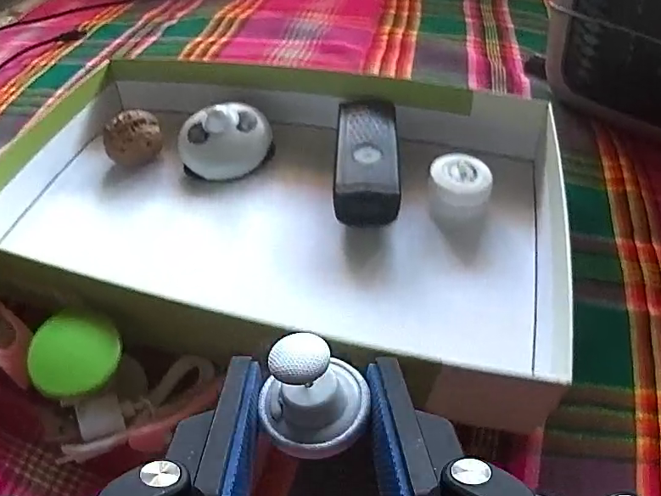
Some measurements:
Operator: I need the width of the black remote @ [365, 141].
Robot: Best guess: 2.6 cm.
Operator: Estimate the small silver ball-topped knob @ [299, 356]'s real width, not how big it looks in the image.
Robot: I'd estimate 1.2 cm.
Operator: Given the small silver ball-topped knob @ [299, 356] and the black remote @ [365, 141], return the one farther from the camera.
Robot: It's the black remote.
